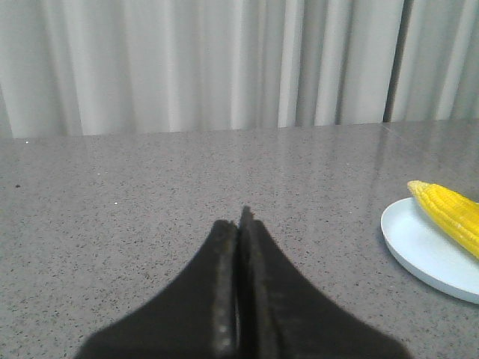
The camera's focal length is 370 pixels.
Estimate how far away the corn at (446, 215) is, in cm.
45.8
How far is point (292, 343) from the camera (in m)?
0.060
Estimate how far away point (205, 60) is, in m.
0.741
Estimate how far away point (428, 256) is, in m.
0.407
